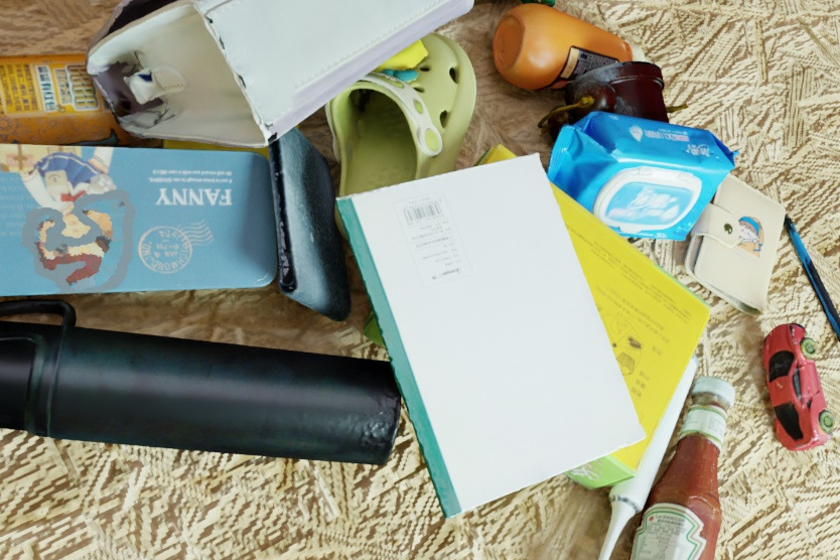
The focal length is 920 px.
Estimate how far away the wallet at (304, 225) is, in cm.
59.7
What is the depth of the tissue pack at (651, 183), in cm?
72.4
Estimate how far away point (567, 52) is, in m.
0.739
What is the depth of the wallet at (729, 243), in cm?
80.4
